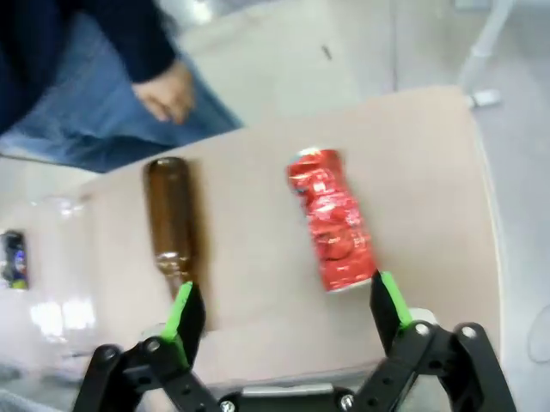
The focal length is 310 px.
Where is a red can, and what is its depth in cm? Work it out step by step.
Pixel: (340, 236)
Opposite edges: (310, 149), (355, 286)
Apparent span = √((355 − 310)² + (286 − 149)²) = 144 px
Real span ≈ 12.6 cm
Depth = focal length × real span ÷ apparent span = 310 × 12.6 ÷ 144 = 27.1 cm
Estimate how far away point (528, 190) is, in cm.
93.7
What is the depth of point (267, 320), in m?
0.31
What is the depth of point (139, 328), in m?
0.35
